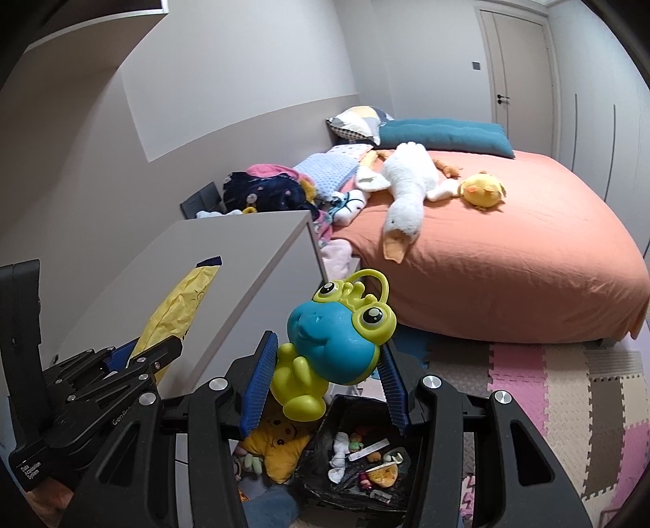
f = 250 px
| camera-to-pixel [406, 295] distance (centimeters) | 89 |
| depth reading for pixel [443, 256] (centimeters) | 77 |
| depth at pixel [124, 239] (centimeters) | 53 |
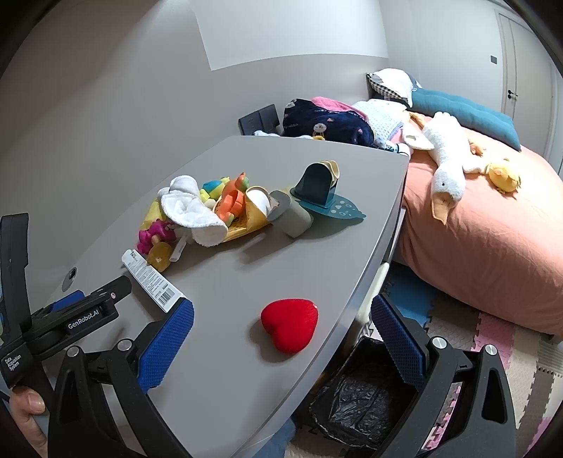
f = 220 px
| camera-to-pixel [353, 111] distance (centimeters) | 58 |
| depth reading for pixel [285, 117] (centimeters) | 66 |
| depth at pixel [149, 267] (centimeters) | 23 |
